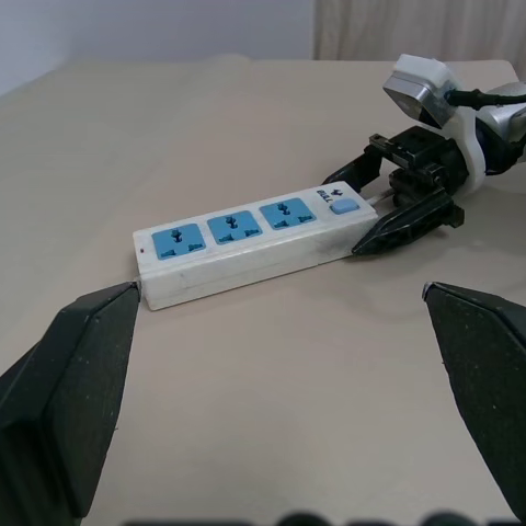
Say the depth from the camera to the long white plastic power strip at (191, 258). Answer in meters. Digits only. 0.283
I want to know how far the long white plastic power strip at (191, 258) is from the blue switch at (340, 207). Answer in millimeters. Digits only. 114
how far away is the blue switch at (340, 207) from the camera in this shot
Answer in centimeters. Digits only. 31.1
